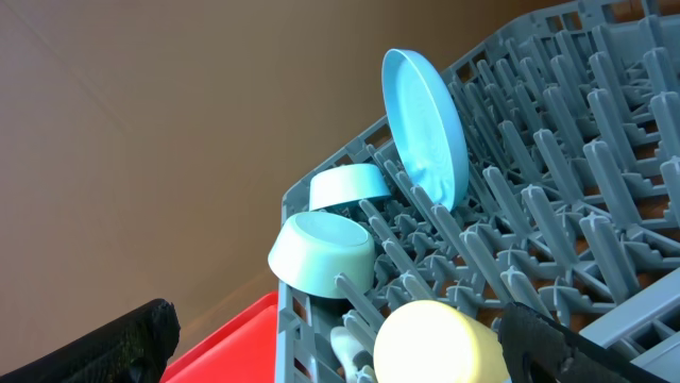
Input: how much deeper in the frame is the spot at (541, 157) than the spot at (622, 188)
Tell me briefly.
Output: by 11.1 centimetres
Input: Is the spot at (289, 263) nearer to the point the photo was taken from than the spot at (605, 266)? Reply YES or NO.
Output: NO.
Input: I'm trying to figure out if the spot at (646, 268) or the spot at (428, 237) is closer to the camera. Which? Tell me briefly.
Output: The spot at (646, 268) is nearer the lens.
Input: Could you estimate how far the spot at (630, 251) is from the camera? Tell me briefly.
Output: About 24.1 centimetres from the camera.
